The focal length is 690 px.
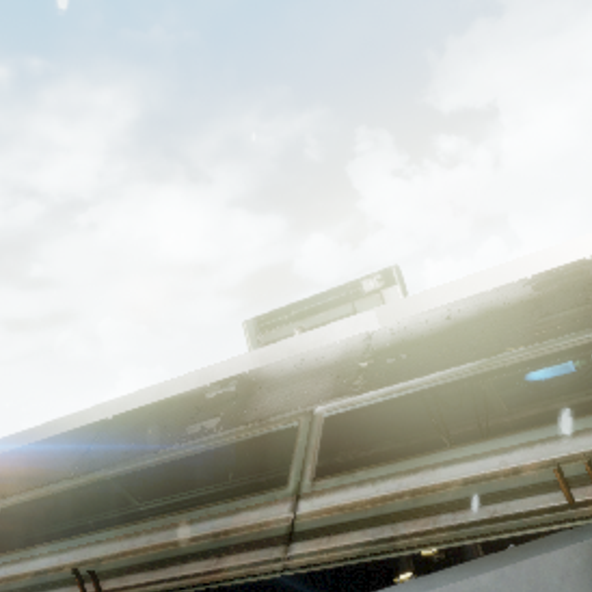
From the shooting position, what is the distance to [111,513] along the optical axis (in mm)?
13761

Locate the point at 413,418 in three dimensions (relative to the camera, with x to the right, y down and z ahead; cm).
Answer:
(177, 187, 1073)

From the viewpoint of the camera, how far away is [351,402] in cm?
508

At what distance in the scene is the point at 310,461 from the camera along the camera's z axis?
4857 millimetres

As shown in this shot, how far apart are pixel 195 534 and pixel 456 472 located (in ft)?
6.36

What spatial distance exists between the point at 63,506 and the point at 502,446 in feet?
39.0

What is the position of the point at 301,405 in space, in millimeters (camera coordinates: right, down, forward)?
(36, 1004, 6406)

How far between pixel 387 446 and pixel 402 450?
0.25 meters

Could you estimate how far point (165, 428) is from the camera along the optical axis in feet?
24.3

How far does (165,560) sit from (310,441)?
50.9 inches

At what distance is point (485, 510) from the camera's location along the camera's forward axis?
151 inches

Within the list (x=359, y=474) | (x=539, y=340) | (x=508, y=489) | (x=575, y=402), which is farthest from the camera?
(x=575, y=402)

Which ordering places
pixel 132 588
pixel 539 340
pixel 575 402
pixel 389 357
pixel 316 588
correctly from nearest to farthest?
pixel 132 588 → pixel 539 340 → pixel 389 357 → pixel 575 402 → pixel 316 588

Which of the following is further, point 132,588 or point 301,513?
point 132,588

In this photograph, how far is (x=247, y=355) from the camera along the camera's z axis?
7.84 metres

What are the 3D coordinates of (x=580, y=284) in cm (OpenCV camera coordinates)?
(232, -9, 577)

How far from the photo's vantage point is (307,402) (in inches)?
251

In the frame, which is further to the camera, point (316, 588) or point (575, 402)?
point (316, 588)

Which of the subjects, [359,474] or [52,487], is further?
[52,487]

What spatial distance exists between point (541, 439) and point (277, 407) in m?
3.04

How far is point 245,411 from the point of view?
22.6 ft

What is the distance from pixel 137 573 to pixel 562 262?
442 centimetres

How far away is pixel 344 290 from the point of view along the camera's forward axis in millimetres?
10251
